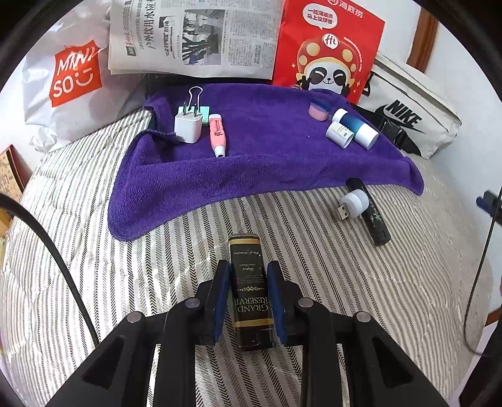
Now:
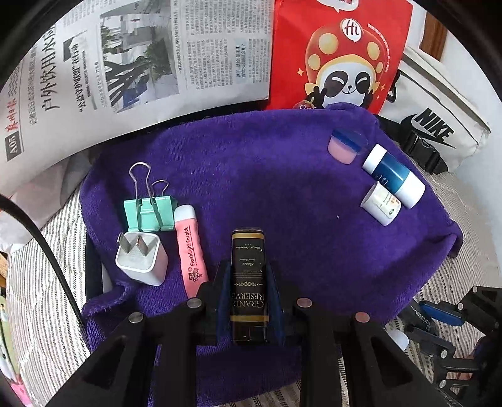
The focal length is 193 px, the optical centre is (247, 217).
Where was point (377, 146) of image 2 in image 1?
[340, 109]
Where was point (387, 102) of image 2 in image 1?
[364, 96]
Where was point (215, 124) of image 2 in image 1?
[238, 86]
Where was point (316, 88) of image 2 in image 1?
[303, 76]
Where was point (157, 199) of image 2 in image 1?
[201, 107]
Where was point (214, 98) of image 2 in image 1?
[239, 72]
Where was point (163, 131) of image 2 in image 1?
[207, 84]
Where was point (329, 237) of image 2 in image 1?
[301, 142]
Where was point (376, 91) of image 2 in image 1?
[353, 86]
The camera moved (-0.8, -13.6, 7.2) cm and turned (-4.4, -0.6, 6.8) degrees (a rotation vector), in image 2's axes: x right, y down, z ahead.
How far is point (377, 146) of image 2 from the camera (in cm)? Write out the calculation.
In image 1: (340, 109)
Lens distortion: too large to triangulate
Depth by eye ≈ 16.3 cm
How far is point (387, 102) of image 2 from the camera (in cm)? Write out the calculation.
In image 1: (364, 96)
Lens distortion: too large to triangulate
Depth by eye ≈ 22.5 cm
